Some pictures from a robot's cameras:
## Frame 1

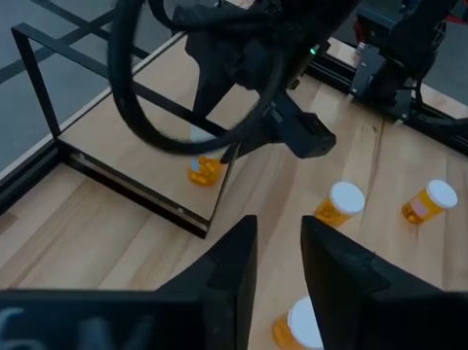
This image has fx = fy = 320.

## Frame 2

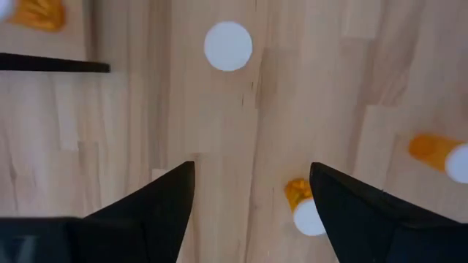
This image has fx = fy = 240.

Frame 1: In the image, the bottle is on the right.
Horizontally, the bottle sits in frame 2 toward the left.
